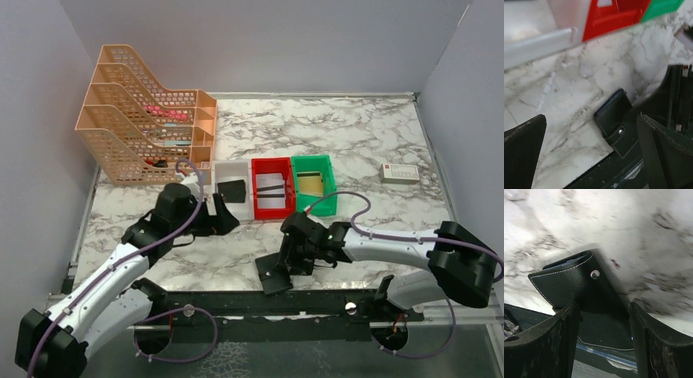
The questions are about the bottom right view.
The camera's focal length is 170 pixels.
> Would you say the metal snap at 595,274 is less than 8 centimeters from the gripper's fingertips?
Yes.
